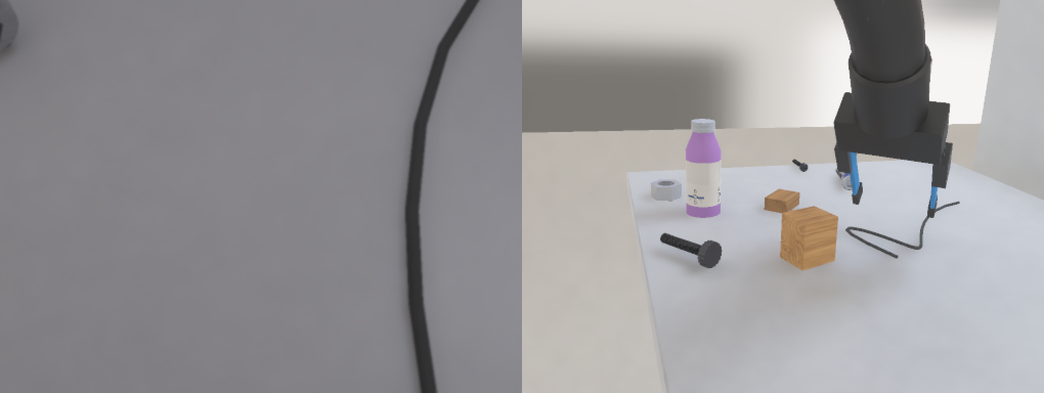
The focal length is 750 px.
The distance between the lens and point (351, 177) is 22.5 cm.
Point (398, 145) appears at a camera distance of 22.9 cm.
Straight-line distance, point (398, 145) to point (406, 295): 4.9 cm.
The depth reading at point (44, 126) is 24.1 cm.
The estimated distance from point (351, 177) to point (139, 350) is 7.9 cm.
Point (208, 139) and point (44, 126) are 5.4 cm apart.
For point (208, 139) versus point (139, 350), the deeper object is point (208, 139).
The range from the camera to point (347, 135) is 23.2 cm.
